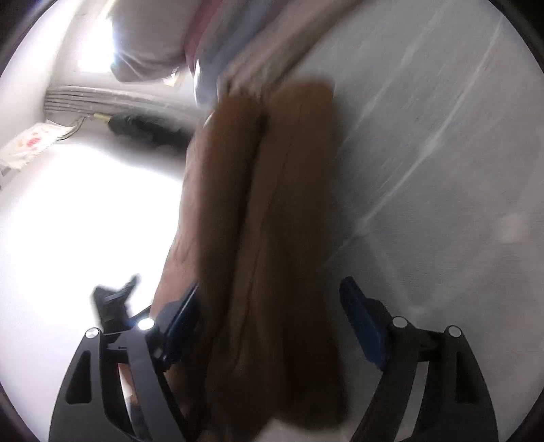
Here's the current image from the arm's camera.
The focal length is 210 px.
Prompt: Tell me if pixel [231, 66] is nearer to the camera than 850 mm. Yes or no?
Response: yes

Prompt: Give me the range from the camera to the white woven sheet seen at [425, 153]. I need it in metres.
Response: 0.10 m

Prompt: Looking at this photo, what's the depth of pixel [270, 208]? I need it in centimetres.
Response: 12 cm

